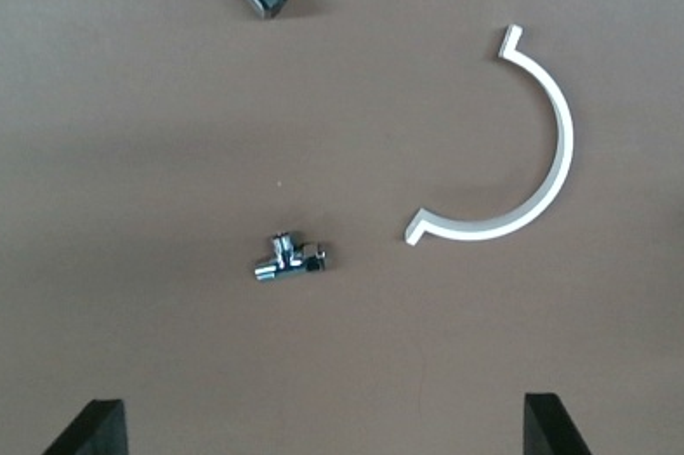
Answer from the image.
<question>Is the curved white strip located at (426, 223) to your left, gripper-wise?</question>
<answer>no</answer>
<question>What forward distance along the gripper's axis separates the fingertips from the curved white strip located at (426, 223), in centimeters? Reply in plain English.</question>
<answer>38.8 cm.</answer>
